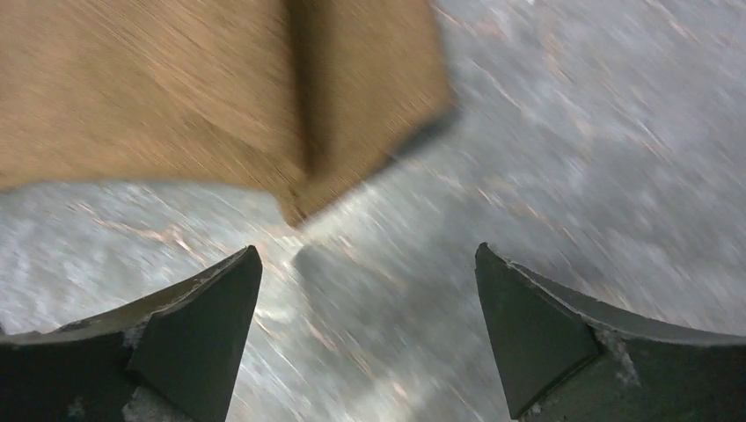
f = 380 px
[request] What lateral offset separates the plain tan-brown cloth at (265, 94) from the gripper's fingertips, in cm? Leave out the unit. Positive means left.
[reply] 3.9
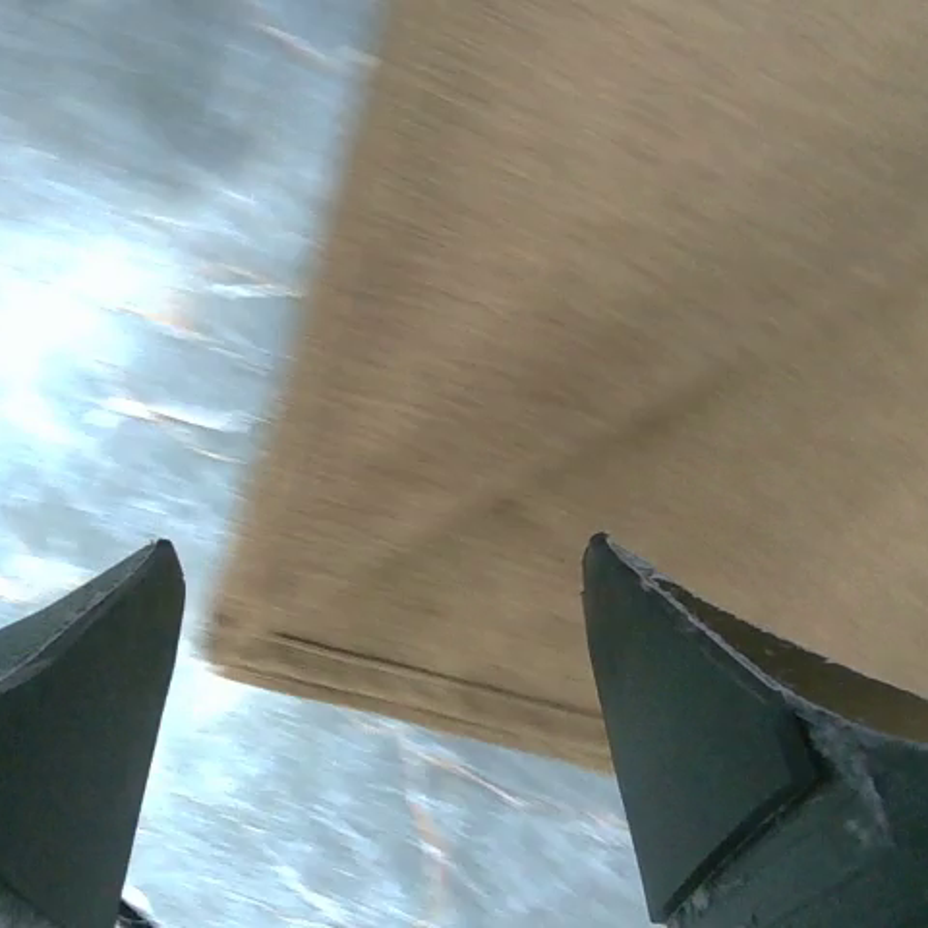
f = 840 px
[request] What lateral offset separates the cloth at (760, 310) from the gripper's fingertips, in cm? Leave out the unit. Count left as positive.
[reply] -9.6
